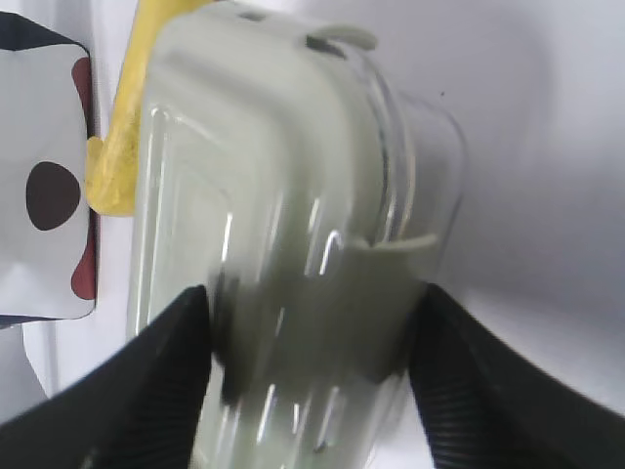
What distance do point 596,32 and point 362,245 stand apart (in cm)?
6.9

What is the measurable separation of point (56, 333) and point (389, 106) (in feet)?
2.018

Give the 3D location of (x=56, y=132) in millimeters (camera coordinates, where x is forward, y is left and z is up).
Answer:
(366, 196, 64)

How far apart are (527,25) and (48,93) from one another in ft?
1.174

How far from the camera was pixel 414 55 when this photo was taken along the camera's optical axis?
13.9 cm

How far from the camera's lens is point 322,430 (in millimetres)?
103

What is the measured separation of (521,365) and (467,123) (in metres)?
0.068

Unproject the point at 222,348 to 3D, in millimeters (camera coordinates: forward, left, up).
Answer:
(113, 22, -31)

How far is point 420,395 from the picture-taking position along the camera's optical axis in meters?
0.109

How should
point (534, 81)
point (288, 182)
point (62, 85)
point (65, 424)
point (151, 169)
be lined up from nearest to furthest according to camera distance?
point (65, 424) → point (288, 182) → point (534, 81) → point (151, 169) → point (62, 85)

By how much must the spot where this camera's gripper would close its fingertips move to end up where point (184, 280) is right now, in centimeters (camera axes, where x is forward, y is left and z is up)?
(1.3, 3.5, 0.8)

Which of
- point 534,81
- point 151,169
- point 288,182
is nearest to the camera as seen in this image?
point 288,182

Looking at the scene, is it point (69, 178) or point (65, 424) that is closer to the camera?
point (65, 424)

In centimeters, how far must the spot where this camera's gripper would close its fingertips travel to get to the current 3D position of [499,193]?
5.7

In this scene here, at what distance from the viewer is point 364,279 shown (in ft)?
0.299

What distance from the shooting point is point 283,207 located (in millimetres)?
92

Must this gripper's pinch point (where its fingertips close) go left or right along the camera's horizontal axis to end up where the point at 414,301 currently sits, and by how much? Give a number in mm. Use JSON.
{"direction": "right", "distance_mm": 23}

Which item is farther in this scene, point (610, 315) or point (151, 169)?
point (151, 169)

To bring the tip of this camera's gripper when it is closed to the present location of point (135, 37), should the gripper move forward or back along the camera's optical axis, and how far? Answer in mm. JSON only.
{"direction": "forward", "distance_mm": 92}

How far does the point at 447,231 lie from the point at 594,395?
52 mm

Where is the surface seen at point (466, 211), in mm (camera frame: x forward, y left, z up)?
(130, -41, 1)

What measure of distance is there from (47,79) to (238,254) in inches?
13.30

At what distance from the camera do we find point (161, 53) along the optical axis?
13.2cm

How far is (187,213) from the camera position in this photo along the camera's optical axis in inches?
5.03

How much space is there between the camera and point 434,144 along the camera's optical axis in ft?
0.435

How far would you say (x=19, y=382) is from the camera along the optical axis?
2.651 feet

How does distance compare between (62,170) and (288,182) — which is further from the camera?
(62,170)
